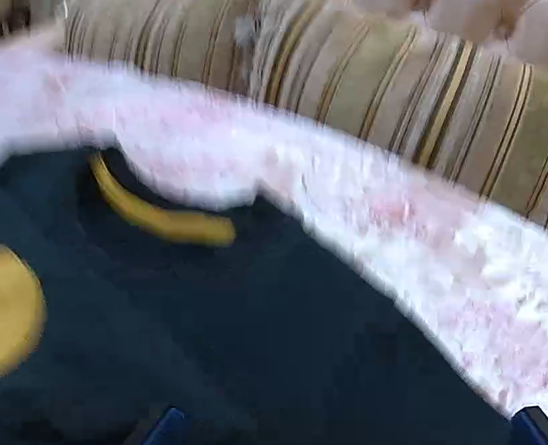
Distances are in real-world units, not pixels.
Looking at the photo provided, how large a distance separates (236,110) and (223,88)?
328mm

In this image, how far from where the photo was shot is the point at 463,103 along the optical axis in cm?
47.4

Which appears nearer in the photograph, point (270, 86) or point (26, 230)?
point (26, 230)

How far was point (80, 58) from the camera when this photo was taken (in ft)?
2.584

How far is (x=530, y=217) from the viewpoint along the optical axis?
1.558 ft

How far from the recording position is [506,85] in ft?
1.487

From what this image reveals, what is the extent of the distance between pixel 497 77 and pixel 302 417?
498 mm

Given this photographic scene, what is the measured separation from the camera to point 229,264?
0.660 feet

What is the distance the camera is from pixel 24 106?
0.426m

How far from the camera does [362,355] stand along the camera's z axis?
158mm

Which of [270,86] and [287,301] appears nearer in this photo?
[287,301]

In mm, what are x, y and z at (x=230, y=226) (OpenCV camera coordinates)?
(-24, 2, 227)

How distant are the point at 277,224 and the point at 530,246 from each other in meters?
0.174

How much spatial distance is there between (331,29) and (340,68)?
0.070 meters

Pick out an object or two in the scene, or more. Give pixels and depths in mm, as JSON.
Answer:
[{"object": "sweatshirt", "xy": [286, 365], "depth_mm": 155}]

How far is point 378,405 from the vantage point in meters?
0.139

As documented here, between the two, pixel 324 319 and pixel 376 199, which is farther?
pixel 376 199

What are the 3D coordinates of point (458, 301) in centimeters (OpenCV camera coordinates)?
(10.1, 4.2, 20.9)
